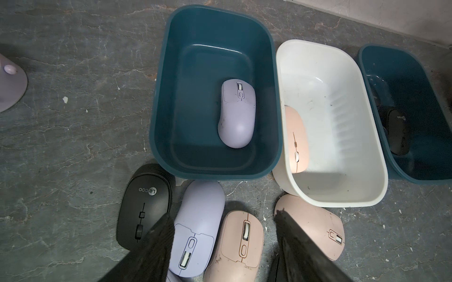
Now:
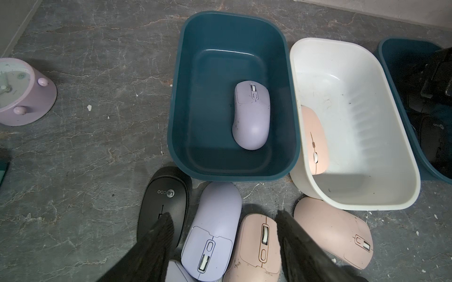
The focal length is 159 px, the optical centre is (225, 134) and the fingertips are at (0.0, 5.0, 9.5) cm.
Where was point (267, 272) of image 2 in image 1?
[246, 266]
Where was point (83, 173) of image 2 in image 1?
[57, 169]
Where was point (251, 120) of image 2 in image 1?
[236, 119]
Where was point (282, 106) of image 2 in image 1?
[267, 106]
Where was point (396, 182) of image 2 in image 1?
[368, 181]
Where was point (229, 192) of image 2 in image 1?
[212, 190]
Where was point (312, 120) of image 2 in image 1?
[296, 120]
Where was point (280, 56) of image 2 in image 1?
[267, 56]
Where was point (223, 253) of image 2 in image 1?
[205, 249]
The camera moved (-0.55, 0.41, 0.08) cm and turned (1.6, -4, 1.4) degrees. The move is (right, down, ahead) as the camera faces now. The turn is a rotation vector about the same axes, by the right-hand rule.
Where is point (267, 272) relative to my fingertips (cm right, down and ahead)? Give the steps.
In image 1: (246, 266)
Lens distortion: small
Corrected for the turn = (246, 266) rotated by (-1.6, 4, -1.4) degrees = (261, 275)
Parallax in x = 261 − 267 = -6 px, too small to triangulate
Depth ≈ 17.9 cm
Right of the camera ≈ 4.7 cm
Down from the camera ≈ 14.6 cm
Offset = (right, down, depth) − fingertips = (4.7, 14.6, 17.9) − (0.0, 5.0, 9.5) = (4.7, 9.6, 8.4) cm
Is that point where the fingertips would close? no
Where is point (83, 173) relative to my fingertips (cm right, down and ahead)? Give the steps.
In image 1: (57, 169)
Lens distortion: small
Corrected for the turn = (57, 169) rotated by (-1.6, 4, -1.4) degrees = (79, 175)
Parallax in x = 79 − 83 = -4 px, too small to triangulate
Depth ≈ 22.1 cm
Right of the camera ≈ -19.9 cm
Down from the camera ≈ 5.1 cm
Offset = (right, down, depth) − fingertips = (-19.9, 5.1, 22.1) − (0.0, 5.0, 9.5) = (-19.9, 0.1, 12.6) cm
Is that point where the fingertips would close? no
